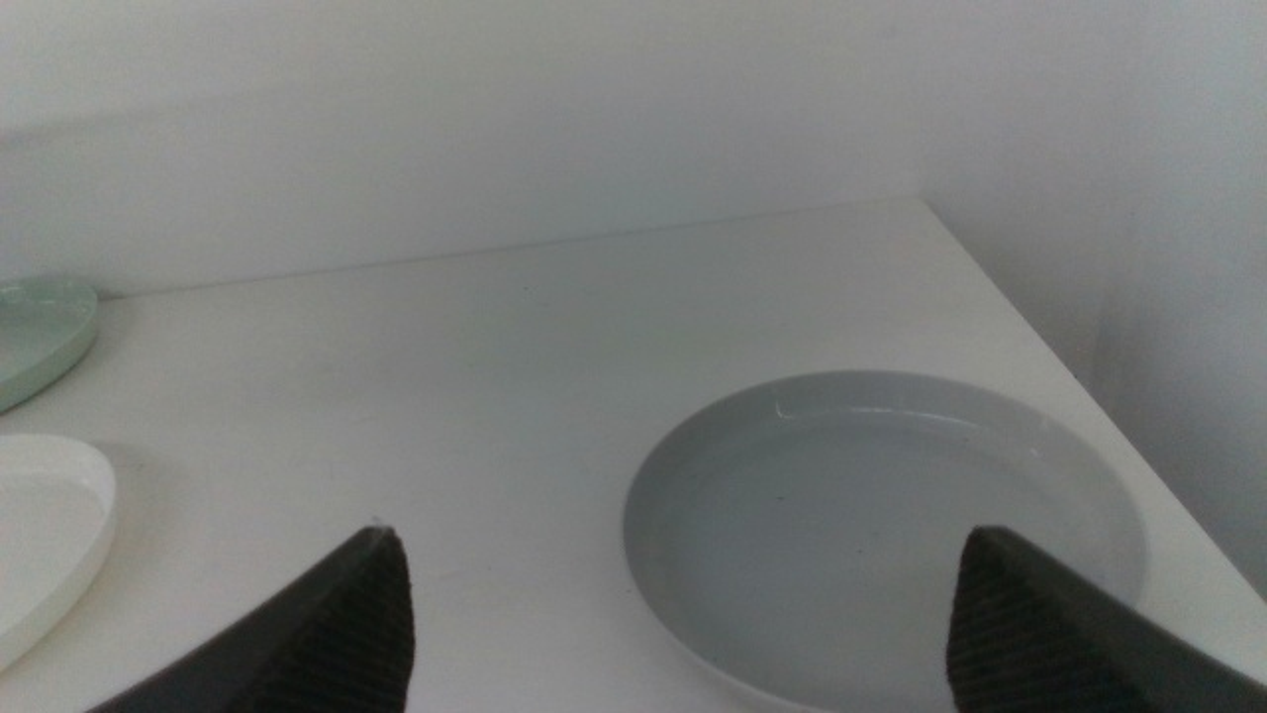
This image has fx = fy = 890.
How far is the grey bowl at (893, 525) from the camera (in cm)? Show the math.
True size ≈ 18.9 cm
Opposite edges: (624, 541), (1145, 541)
Size in the image = 1145 - 624 = 521 px
Depth = focal length × true size / size in the image = 890 × 18.9 / 521 = 32.3 cm
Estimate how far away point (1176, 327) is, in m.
0.56
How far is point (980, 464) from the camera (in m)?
0.38
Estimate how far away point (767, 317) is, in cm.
51.2
